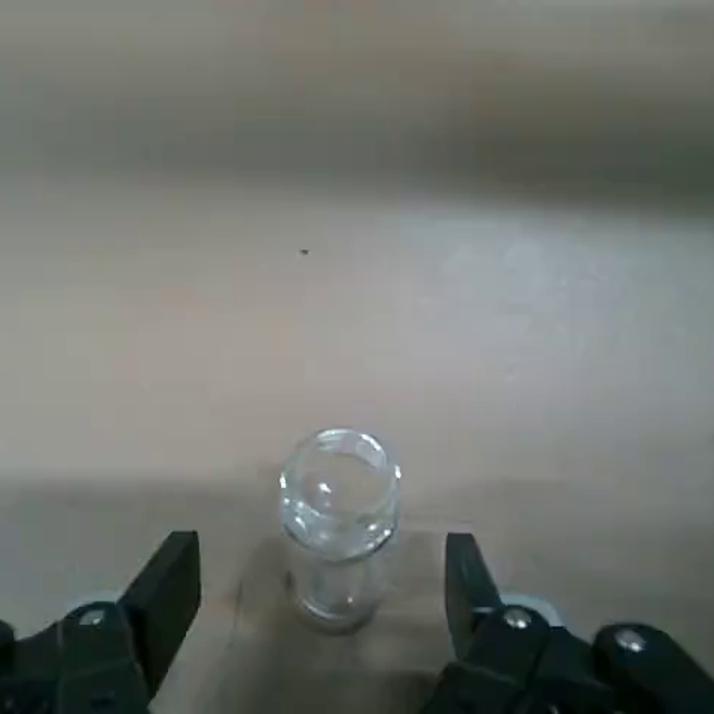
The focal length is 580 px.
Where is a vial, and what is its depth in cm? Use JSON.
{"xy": [341, 476], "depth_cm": 11.5}
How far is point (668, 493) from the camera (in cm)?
18.8
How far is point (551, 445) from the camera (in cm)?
19.7
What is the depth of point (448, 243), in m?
0.250
